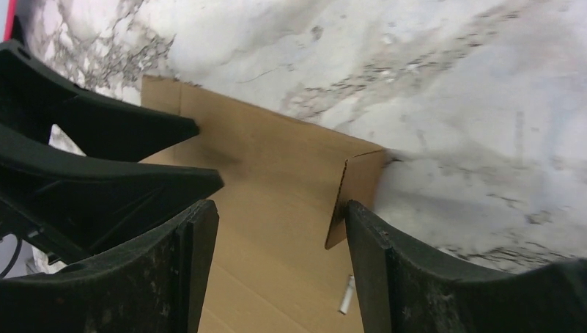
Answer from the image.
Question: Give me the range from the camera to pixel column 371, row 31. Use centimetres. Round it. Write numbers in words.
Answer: Sixteen centimetres.

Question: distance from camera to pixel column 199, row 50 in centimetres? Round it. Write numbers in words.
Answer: Twenty-three centimetres.

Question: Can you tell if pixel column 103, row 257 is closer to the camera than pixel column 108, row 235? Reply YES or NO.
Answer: YES.

